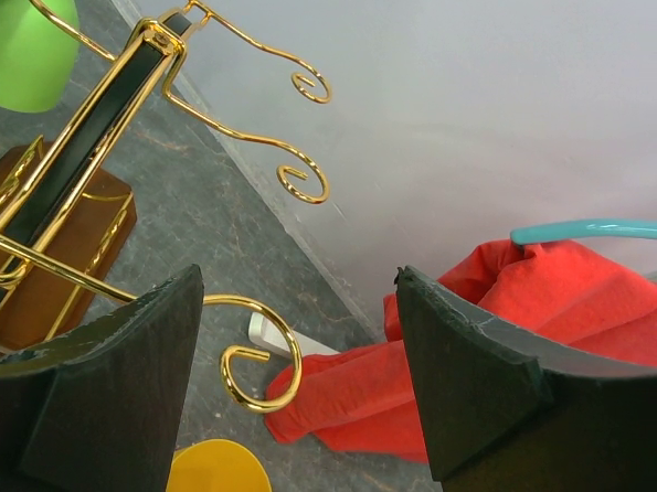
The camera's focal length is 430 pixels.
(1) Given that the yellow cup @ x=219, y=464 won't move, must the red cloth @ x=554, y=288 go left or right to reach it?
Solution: left
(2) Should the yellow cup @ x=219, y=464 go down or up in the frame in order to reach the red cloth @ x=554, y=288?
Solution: up
